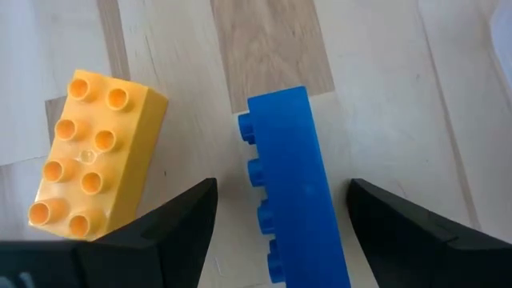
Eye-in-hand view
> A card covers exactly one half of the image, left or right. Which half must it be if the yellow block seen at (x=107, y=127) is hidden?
left
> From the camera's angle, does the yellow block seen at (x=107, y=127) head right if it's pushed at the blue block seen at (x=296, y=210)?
yes
